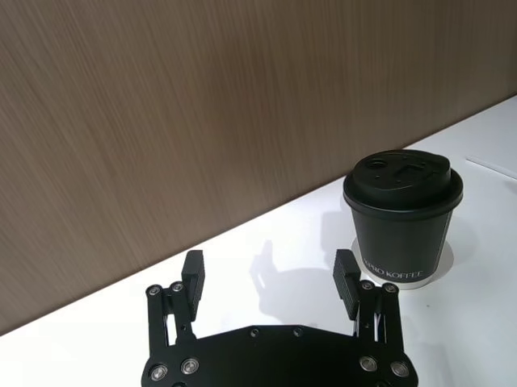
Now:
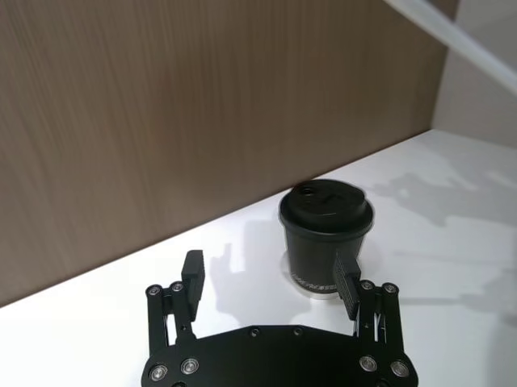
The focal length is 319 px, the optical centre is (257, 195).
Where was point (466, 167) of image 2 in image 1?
out of view
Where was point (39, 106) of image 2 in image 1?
[98, 104]
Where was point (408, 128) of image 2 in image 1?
[504, 87]
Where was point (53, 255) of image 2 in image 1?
[125, 248]
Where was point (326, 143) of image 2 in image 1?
[399, 114]
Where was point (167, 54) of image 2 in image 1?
[213, 36]
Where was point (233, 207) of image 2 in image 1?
[297, 193]
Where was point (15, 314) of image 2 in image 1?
[98, 303]
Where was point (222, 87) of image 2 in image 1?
[274, 64]
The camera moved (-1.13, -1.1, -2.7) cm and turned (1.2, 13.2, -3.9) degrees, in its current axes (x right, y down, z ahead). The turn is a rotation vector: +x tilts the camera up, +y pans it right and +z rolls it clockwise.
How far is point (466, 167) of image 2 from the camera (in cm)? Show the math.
Same point in image 1: out of view, so can't triangulate
Depth by eye: about 57.8 cm
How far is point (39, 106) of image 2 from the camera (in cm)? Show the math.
Same point in image 1: (98, 104)
Lens distortion: small
Corrected for the turn = (98, 104) rotated by (-1.2, -13.2, 3.9) degrees = (2, 82)
Shift in x = 2 - 39 = -37 px
Pixels from centre = 2 - 257 = -255 px
Depth = (focal length * move right - pixels from centre * move ahead) / shift = (319 * (-1.13) - (-255) * (-2.7)) / (-37) = (-360.47 - 688.5) / (-37) = -1048.97 / (-37) = 28.4 cm
